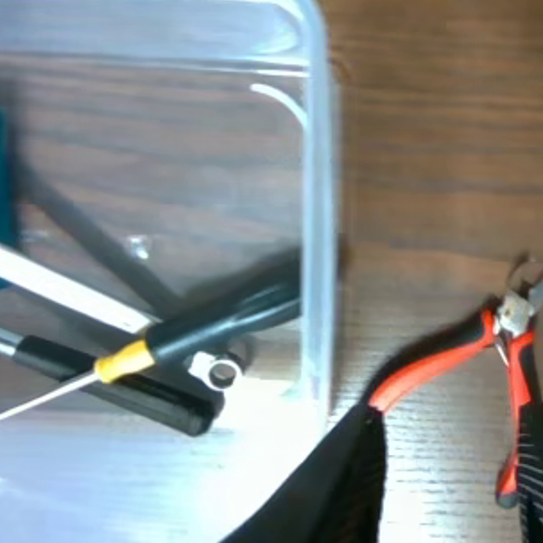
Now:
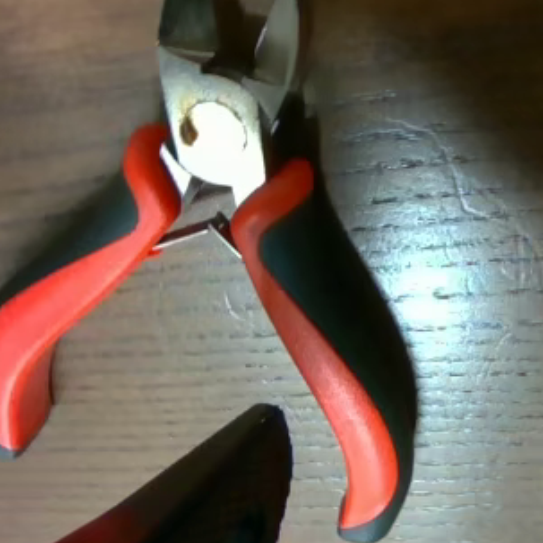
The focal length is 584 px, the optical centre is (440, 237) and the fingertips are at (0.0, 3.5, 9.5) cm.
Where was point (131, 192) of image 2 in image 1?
[482, 326]
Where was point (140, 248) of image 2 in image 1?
[479, 347]
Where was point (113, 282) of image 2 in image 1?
[467, 358]
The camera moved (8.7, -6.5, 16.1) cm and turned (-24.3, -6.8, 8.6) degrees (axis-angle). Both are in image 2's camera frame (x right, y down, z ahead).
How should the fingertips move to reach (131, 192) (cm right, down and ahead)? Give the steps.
Match in image 1: (482, 326)
Lens distortion: small
Without the rotation = (482, 326) rotated by (24.3, 6.8, -8.6) degrees = (550, 60)
Parallax in x = 550 − 131 = 419 px
Pixels from centre = 550 − 440 = 110 px
Depth = (focal length × move right − pixels from centre × move ahead) / parallax = (584 × 8.7 − 110 × 16.1) / 419 = (5080.8 − 1771) / 419 = 3309.8 / 419 = 7.9 cm
Right of the camera = (x − centre x) × depth / focal length = (131 − 440) × 7.9 / 584 = -4.2 cm
Down from the camera = (y − centre y) × depth / focal length = (192 − 237) × 7.9 / 584 = -0.6 cm
Offset = (right, down, depth) − fingertips = (-4.2, -0.6, 7.9) − (0.0, 3.5, 9.5) = (-4.2, -4.1, -1.6) cm
Between the fingers? no
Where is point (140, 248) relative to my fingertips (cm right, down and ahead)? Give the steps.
Match in image 1: (479, 347)
Lens distortion: small
Without the rotation = (479, 347) rotated by (24.3, 6.8, -8.6) degrees = (549, 83)
Parallax in x = 549 − 140 = 409 px
Pixels from centre = 549 − 440 = 109 px
Depth = (focal length × move right − pixels from centre × move ahead) / parallax = (584 × 8.7 − 109 × 16.1) / 409 = (5080.8 − 1754.9) / 409 = 3325.9 / 409 = 8.1 cm
Right of the camera = (x − centre x) × depth / focal length = (140 − 440) × 8.1 / 584 = -4.2 cm
Down from the camera = (y − centre y) × depth / focal length = (248 − 237) × 8.1 / 584 = 0.2 cm
Offset = (right, down, depth) − fingertips = (-4.2, 0.2, 8.1) − (0.0, 3.5, 9.5) = (-4.2, -3.3, -1.4) cm
Between the fingers? no
